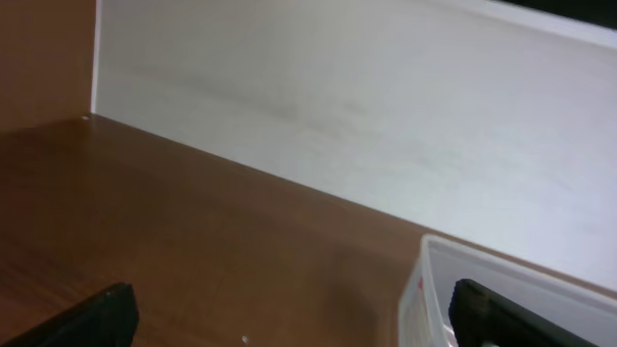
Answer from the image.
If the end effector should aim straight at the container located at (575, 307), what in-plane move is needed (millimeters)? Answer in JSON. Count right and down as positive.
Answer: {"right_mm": 300, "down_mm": 205}
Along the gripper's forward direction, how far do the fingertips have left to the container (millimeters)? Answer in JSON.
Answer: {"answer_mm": 187}
